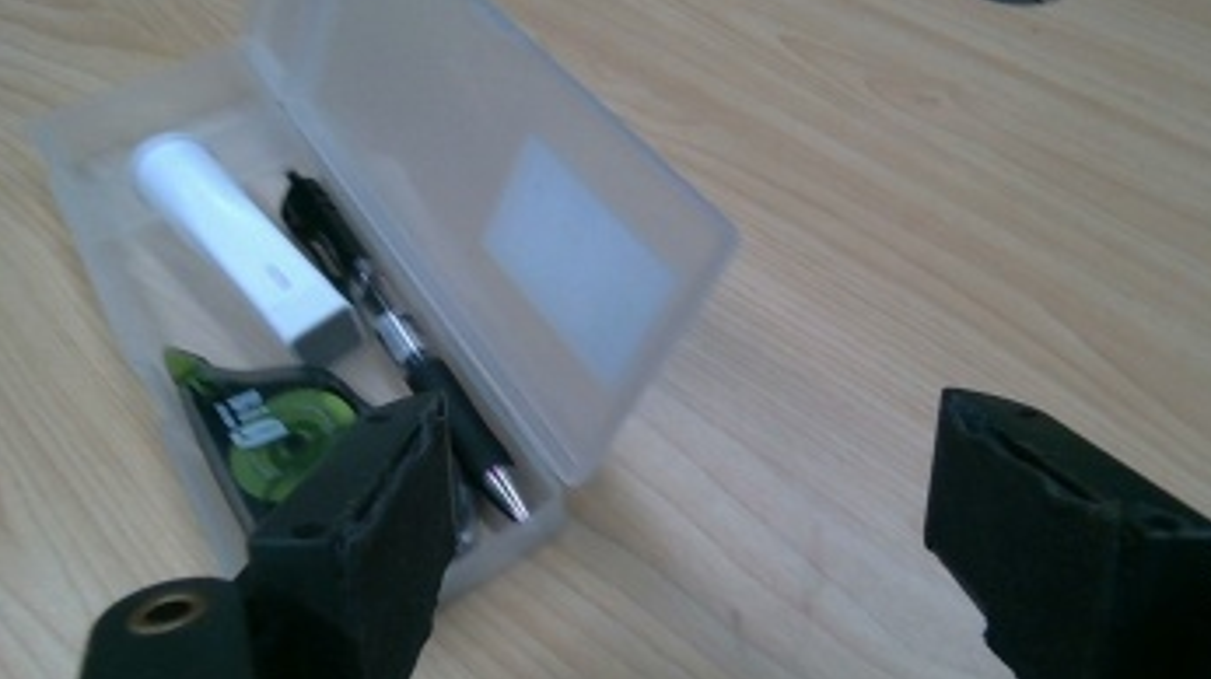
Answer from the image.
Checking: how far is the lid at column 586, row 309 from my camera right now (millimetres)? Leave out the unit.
219
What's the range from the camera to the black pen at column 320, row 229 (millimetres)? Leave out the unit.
230
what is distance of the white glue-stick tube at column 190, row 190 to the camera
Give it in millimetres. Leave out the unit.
224
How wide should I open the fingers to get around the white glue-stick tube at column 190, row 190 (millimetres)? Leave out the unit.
20
